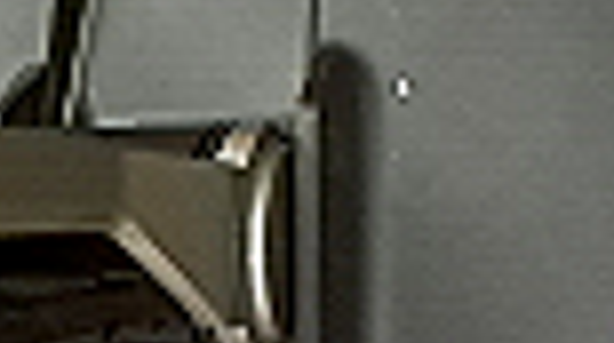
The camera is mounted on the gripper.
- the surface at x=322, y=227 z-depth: 38.3cm
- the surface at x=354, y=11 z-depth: 42.3cm
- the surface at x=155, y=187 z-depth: 27.3cm
